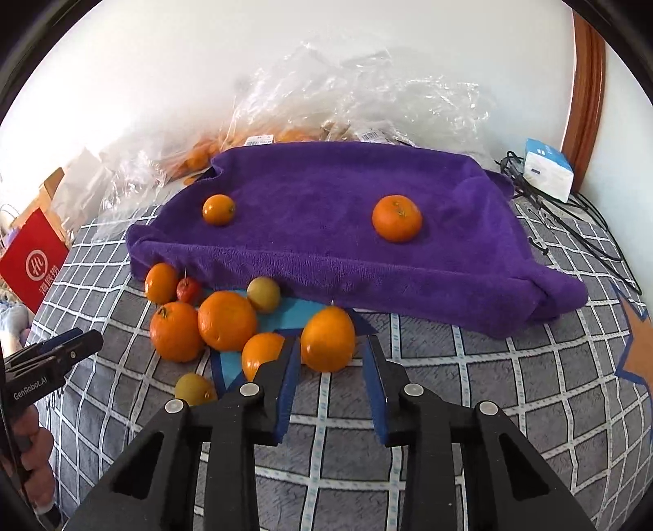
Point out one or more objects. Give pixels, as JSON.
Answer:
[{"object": "purple towel", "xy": [326, 253]}]

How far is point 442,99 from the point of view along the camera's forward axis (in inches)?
10.75

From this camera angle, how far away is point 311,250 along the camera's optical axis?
20.5 cm

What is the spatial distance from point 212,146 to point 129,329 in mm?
350

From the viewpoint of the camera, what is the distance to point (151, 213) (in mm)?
272

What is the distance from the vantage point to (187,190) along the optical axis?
24.1 centimetres

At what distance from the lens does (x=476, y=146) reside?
31.3 centimetres

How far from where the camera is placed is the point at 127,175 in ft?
0.954

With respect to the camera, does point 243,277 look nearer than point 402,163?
Yes

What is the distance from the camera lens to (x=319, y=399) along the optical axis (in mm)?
133

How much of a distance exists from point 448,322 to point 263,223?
0.183 meters

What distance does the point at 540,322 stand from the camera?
0.142m

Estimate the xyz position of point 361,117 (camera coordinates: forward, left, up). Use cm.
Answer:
(31.7, -4.5, 23.8)

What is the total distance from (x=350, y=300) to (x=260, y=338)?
64 mm

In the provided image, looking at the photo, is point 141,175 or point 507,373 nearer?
point 507,373

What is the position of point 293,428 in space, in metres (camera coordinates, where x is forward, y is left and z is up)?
(0.121, 0.021, -0.083)

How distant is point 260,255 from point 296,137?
0.263 metres

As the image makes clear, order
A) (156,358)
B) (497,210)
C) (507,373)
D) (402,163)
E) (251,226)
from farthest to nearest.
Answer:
(402,163)
(251,226)
(497,210)
(156,358)
(507,373)
